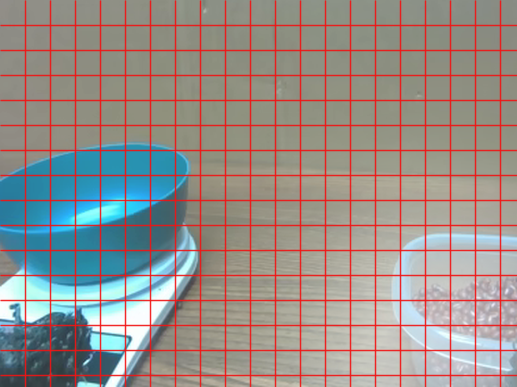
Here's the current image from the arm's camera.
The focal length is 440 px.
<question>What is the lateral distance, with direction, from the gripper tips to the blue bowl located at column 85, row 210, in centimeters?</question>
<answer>left by 22.3</answer>
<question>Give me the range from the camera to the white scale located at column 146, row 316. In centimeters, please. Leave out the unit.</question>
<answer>34.1</answer>
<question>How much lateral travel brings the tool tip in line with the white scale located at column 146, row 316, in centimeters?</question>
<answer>left by 12.3</answer>
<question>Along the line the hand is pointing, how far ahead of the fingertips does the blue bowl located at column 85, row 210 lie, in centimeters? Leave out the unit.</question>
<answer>31.5</answer>
